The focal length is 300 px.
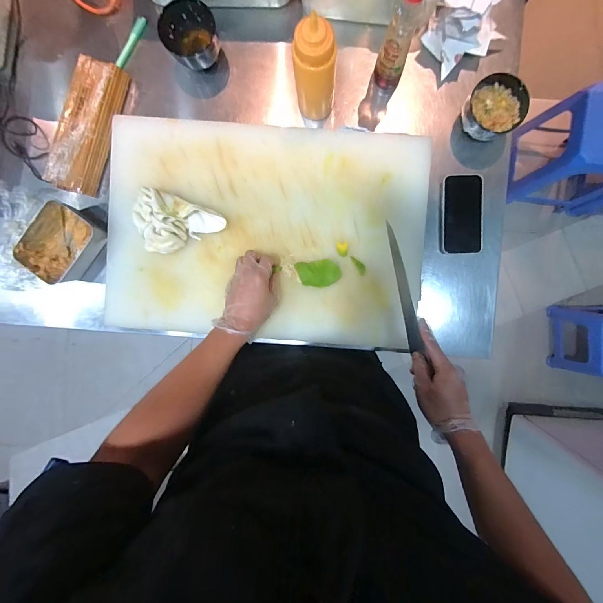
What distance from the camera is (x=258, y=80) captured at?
0.56 metres

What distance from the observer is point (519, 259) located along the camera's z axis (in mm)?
1306

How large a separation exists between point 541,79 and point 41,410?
301.0 cm

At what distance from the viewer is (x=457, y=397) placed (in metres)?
0.43

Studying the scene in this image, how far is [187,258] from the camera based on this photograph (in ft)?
1.92

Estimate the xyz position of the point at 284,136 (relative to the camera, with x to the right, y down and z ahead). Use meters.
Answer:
(-0.028, -0.302, 0.546)

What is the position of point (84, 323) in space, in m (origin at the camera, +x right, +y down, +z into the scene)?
(-0.469, 0.046, 0.701)

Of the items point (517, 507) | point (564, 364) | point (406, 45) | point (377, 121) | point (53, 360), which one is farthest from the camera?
point (53, 360)

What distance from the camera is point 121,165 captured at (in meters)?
0.58

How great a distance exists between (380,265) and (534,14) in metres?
1.89

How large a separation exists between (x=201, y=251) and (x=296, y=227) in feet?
0.60

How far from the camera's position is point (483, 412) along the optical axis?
4.402ft

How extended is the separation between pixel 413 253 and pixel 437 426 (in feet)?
0.97

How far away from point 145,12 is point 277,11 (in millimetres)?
242

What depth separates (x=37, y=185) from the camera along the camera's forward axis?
60.7cm

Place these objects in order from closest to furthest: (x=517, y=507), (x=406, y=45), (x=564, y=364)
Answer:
(x=517, y=507) < (x=406, y=45) < (x=564, y=364)

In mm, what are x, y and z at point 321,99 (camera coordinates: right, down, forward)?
(38, -354, 517)

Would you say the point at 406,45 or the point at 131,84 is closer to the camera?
the point at 406,45

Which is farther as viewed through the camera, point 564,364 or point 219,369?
point 564,364

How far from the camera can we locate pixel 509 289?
134.3cm

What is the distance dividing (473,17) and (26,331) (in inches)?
77.58

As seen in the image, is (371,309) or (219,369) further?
(371,309)

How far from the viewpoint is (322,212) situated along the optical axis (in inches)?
21.96
